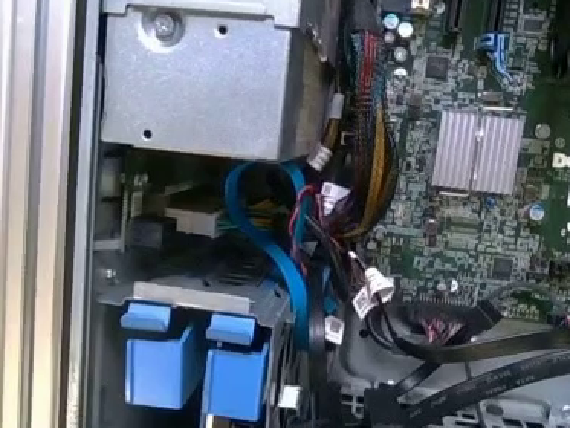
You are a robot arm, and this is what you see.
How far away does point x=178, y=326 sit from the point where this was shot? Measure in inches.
I'd say 9.0 in.
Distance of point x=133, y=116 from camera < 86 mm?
No.
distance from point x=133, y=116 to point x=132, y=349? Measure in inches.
Approximately 3.4 in.
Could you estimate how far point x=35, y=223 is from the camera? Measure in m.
Around 0.396 m.
